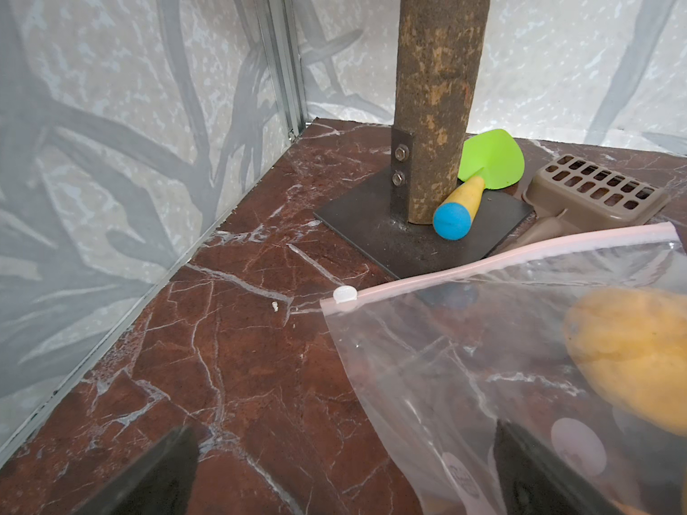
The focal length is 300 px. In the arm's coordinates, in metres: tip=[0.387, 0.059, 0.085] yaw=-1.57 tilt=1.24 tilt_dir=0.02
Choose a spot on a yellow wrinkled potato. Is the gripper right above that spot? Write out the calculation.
Yellow wrinkled potato: at (676, 357)
Where the gripper would land: (356, 491)
Offset right in the picture ~ 0.140 m
Offset up in the picture ~ 0.034 m
Picture right, in the arm's axes = (cos(yaw), sin(yaw)) = (cos(-1.57), sin(-1.57)) = (0.001, -1.000)
Picture up, in the arm's axes = (-sin(yaw), cos(yaw)) = (1.000, 0.001)
Move = offset right * picture right + offset up * picture up = 0.140 * (0.001, -1.000) + 0.034 * (1.000, 0.001) = (0.034, -0.140) m
Goal = tip + move = (0.387, 0.059) + (0.034, -0.140) = (0.421, -0.081) m
Distance to move = sqrt(0.034**2 + (-0.140)**2) = 0.144 m
Lined up (within 0.02 m)? 0.144 >= 0.02, so no
